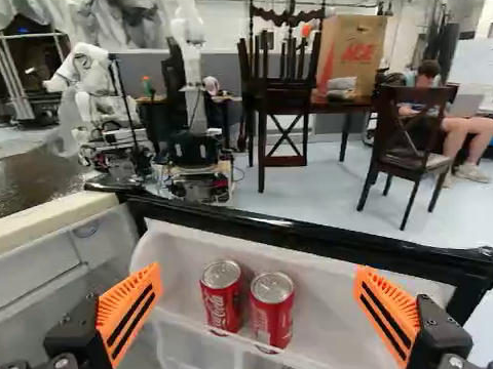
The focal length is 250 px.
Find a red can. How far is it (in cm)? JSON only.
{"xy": [272, 288], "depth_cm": 30.5}
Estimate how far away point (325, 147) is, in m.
3.553
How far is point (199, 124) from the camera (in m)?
1.898
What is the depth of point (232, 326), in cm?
34.0
